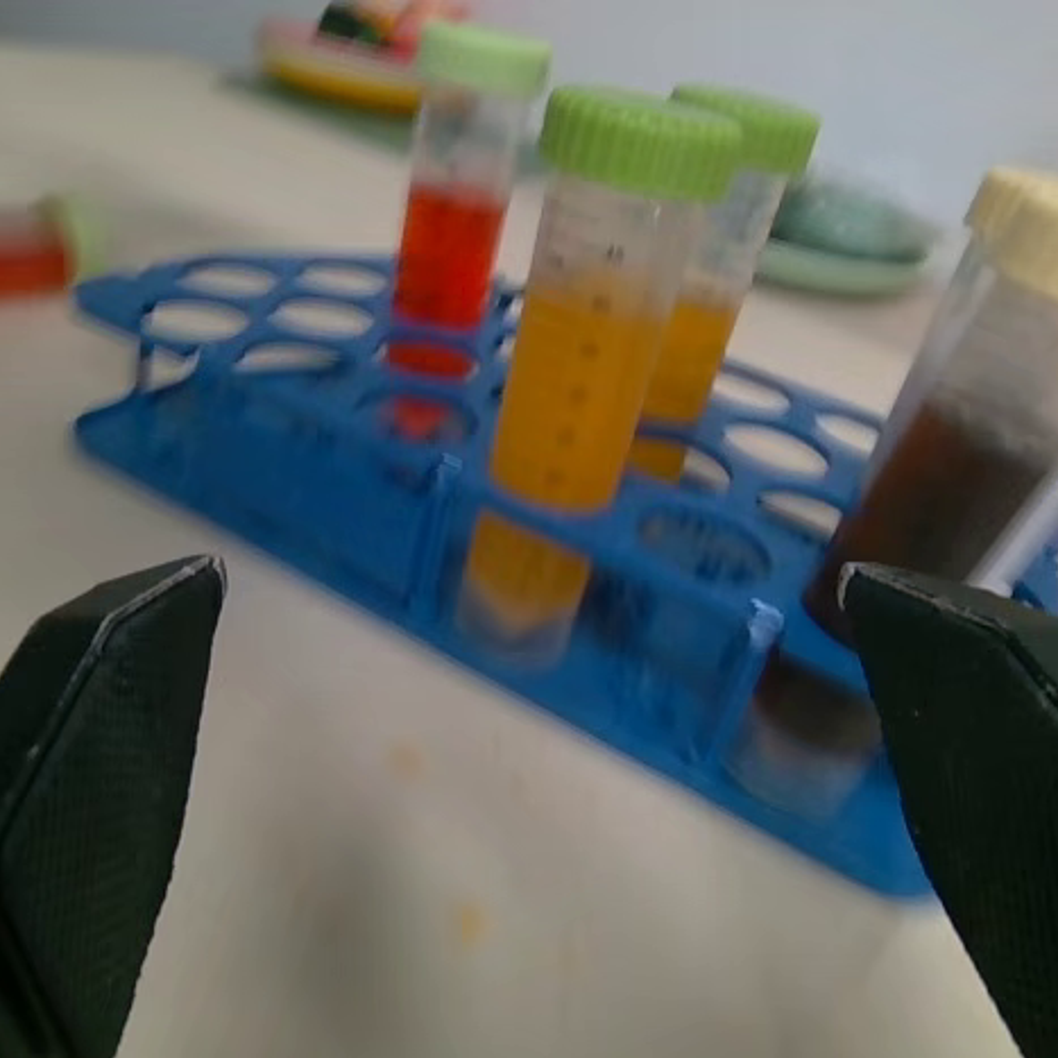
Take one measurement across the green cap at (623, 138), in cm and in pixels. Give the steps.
Actual size ≈ 3.3 cm
Edge pixels: (544, 119), (735, 167)
Size in pixels = √((735 − 544)² + (167 − 119)²) = 197 px
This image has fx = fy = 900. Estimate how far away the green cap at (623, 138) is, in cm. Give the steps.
Depth = focal length × actual size ÷ size in pixels = 900 × 3.3 ÷ 197 = 15.1 cm
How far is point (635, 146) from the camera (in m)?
0.143
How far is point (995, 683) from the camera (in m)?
0.073
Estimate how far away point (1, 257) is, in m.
0.314
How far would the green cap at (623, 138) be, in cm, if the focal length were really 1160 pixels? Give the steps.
Depth = focal length × actual size ÷ size in pixels = 1160 × 3.3 ÷ 197 = 19.4 cm
